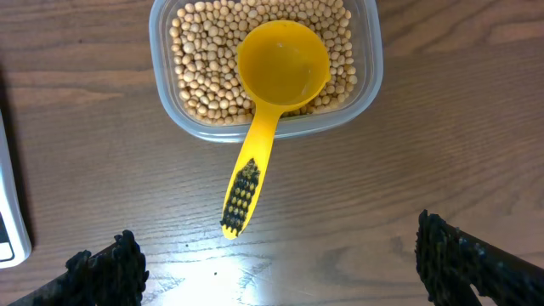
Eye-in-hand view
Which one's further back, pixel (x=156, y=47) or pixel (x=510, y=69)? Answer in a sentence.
Of the two, pixel (x=156, y=47) and pixel (x=510, y=69), the farther is pixel (x=510, y=69).

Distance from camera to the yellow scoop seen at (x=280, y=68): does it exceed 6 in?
Yep.

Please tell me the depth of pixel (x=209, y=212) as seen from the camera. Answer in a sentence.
The camera is separated from pixel (x=209, y=212) by 10.4 in.

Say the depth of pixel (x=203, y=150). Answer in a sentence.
The camera is separated from pixel (x=203, y=150) by 10.3 in.

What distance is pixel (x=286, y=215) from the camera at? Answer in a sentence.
The z-distance from the camera to pixel (x=286, y=215) is 10.7 in.

